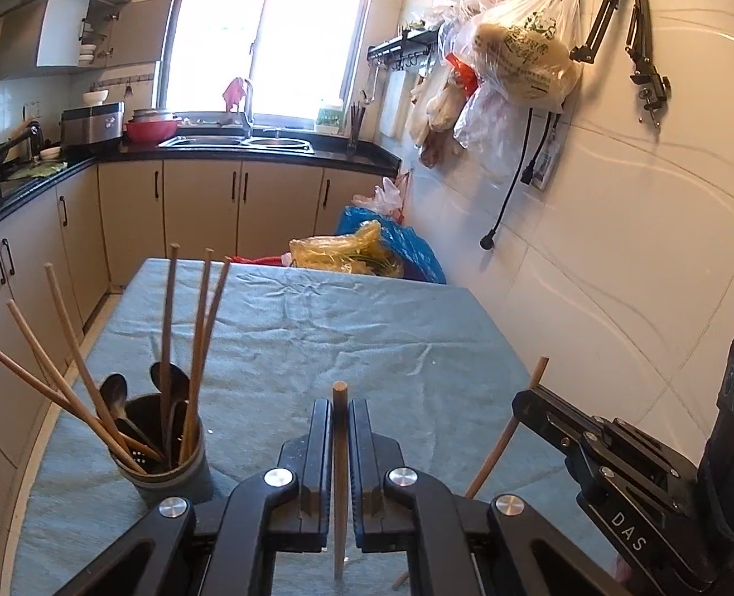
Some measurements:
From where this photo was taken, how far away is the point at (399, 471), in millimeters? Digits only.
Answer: 78
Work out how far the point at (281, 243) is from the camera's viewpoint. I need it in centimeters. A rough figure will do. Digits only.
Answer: 161
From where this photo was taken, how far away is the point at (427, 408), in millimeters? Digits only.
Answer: 440
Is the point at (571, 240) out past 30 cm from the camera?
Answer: Yes.
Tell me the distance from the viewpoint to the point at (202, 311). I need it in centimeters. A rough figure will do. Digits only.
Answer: 21
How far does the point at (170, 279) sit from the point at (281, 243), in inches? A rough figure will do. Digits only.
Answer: 58
